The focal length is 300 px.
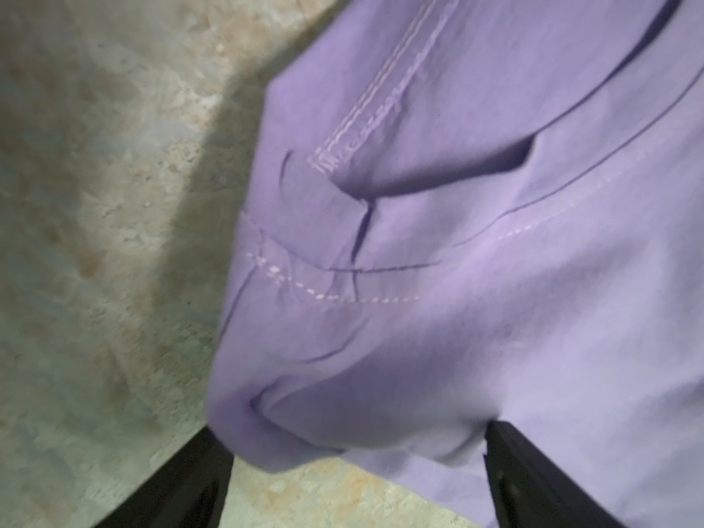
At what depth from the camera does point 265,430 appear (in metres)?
0.10

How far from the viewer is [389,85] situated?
0.248 feet

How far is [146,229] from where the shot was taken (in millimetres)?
88

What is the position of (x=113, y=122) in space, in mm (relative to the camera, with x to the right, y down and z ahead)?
(-63, -35, 80)

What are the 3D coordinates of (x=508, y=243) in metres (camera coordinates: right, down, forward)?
(0.046, -0.006, 0.086)

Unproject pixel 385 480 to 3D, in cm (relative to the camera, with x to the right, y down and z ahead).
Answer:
(1.5, 8.6, 12.5)

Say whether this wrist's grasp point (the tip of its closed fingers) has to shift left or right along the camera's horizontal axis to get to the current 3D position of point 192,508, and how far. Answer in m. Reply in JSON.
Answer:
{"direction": "left", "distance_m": 0.044}

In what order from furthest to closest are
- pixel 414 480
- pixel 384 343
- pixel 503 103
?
pixel 414 480 > pixel 384 343 > pixel 503 103

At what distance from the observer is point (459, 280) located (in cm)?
8.9

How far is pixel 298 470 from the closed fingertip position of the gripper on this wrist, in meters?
0.04

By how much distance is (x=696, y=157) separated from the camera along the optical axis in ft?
0.26

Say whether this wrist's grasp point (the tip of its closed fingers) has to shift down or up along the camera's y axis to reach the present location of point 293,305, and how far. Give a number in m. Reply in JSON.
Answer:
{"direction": "up", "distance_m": 0.039}

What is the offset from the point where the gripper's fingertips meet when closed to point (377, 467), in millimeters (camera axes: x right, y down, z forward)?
(7, 24, 20)

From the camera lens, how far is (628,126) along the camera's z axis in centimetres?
7.7

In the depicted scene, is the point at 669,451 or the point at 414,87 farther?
the point at 669,451

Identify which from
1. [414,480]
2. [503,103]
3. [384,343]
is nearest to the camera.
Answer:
[503,103]

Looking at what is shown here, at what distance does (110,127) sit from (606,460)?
203mm

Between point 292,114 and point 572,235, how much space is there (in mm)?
86

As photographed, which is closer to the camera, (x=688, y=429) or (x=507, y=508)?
(x=507, y=508)

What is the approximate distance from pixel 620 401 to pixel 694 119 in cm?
8.8

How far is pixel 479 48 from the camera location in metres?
0.07

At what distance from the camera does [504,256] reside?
0.286 ft

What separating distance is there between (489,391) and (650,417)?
0.07 meters

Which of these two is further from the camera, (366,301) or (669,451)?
(669,451)

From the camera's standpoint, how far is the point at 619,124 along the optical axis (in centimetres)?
7.7

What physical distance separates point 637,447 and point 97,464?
8.12 inches
